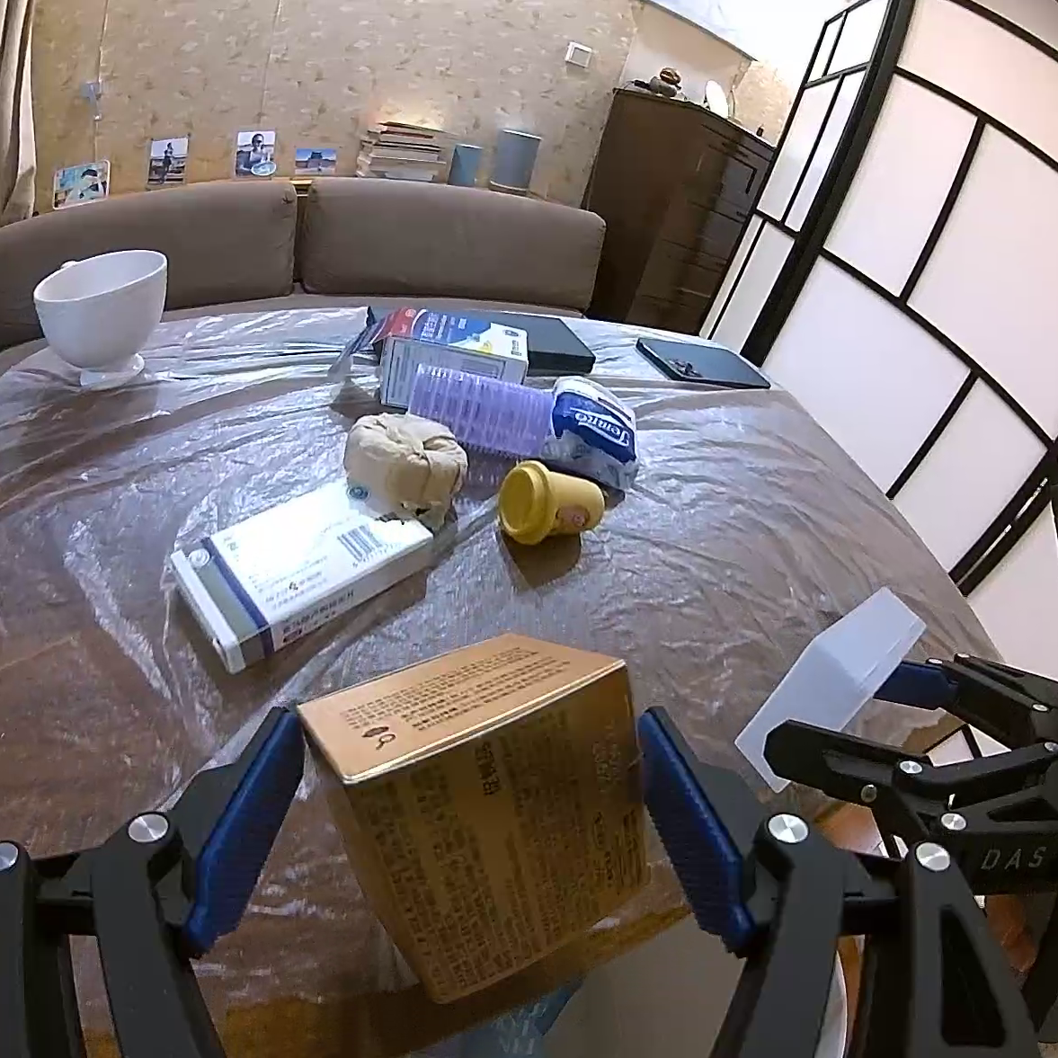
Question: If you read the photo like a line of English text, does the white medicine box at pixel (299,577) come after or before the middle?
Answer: before

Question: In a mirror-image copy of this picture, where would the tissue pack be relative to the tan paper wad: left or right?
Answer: left

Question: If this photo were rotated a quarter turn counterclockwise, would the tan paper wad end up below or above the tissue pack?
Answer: below

